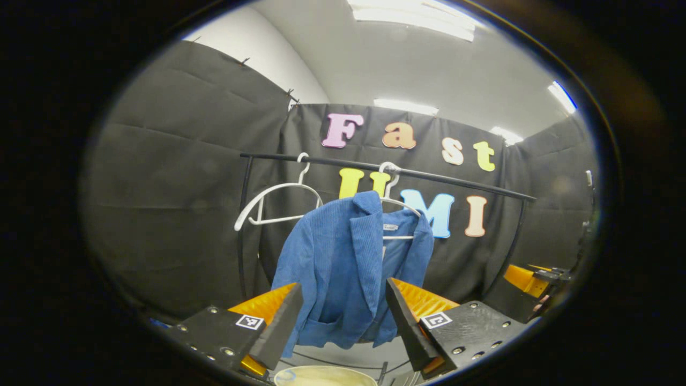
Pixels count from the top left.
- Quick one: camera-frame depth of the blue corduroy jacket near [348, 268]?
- 33.2 centimetres
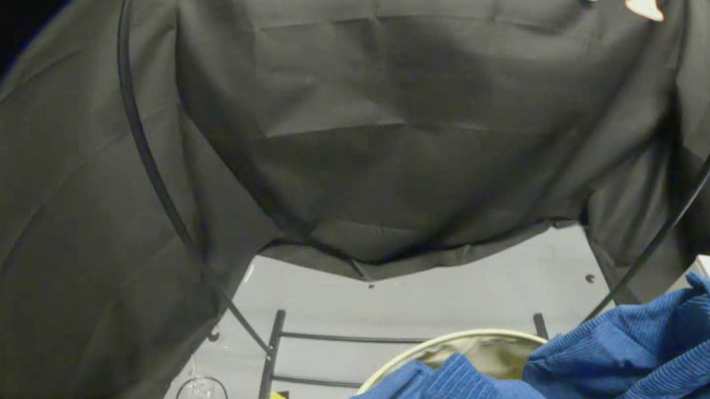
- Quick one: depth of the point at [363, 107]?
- 84.0 centimetres
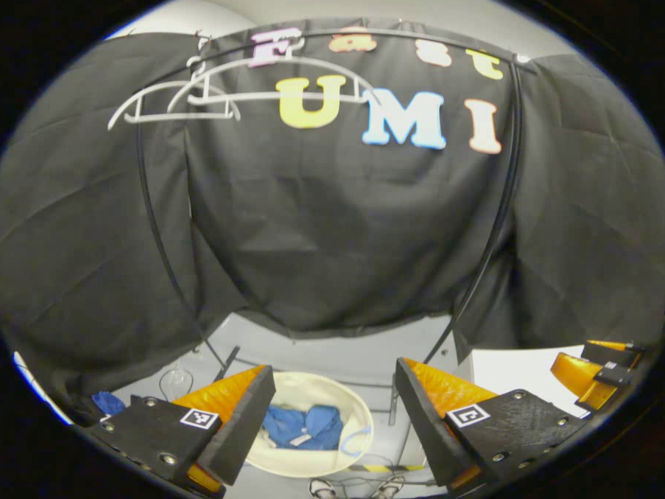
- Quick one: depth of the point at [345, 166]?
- 97.0 centimetres
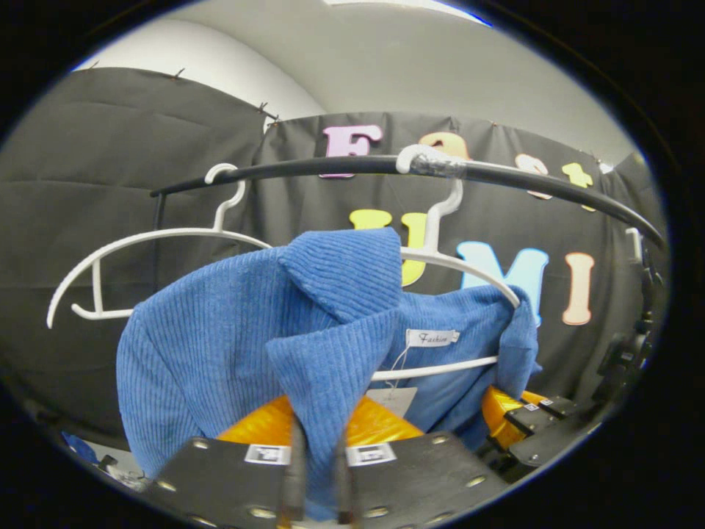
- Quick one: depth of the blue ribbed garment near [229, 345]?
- 11.1 centimetres
